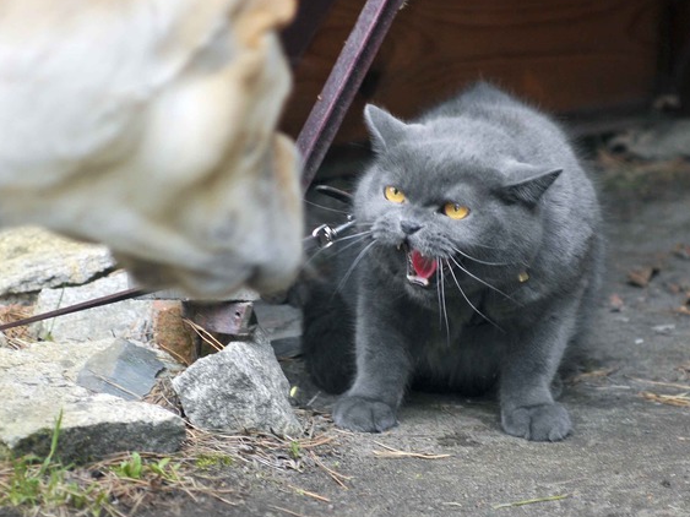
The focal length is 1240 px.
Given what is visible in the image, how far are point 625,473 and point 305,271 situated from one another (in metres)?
1.42

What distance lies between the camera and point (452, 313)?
370cm

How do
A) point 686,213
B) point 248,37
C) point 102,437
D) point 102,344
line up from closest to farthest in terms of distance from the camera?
point 248,37
point 102,437
point 102,344
point 686,213

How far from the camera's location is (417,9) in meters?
5.84

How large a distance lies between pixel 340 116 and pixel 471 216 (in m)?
0.46

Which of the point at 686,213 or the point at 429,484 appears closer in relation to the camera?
the point at 429,484

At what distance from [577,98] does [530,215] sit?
3297 mm

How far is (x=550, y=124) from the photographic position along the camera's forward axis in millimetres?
4322

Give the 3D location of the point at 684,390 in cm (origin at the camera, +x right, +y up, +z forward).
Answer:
(109, -42, 399)

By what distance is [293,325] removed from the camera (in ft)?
15.2

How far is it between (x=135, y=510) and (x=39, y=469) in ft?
0.78

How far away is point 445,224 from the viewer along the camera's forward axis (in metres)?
3.44

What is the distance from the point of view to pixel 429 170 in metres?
3.50

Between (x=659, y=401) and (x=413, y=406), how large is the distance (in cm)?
77

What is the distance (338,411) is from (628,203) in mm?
3073

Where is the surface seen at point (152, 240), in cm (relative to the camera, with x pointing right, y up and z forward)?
(-28, 3, 180)

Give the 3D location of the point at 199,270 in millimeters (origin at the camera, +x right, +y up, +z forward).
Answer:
(-223, -18, 1885)

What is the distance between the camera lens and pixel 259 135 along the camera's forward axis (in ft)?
5.97

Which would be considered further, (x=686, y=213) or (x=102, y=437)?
(x=686, y=213)

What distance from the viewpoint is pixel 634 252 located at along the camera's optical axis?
5.49 meters

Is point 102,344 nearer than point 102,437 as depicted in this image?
No

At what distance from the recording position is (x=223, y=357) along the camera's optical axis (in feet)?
10.8

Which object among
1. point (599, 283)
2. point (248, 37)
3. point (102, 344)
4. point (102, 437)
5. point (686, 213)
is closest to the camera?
point (248, 37)
